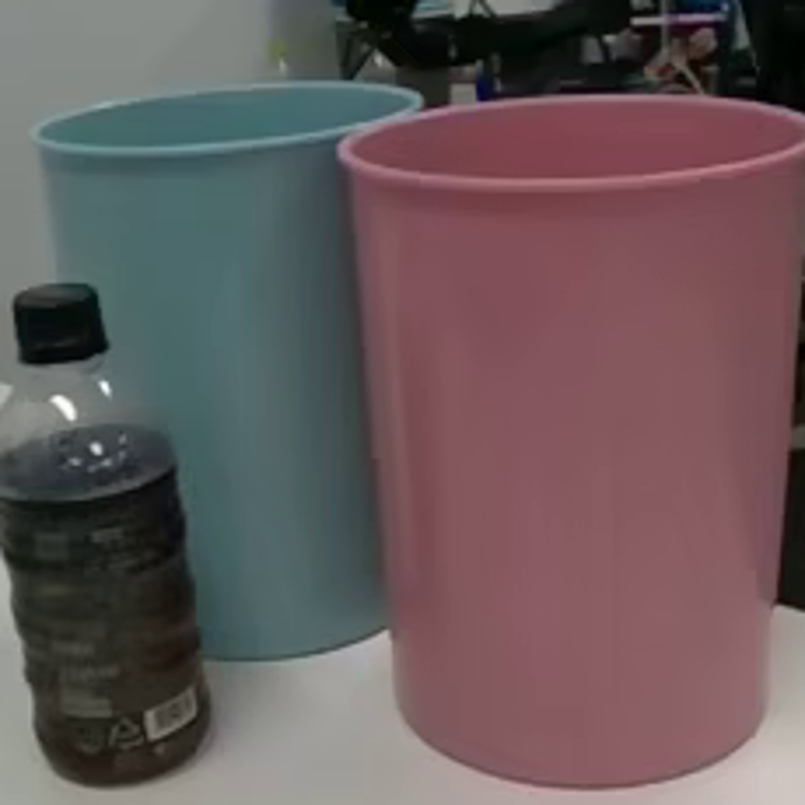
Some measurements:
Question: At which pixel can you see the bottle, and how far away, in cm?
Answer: column 99, row 537, 47.6 cm

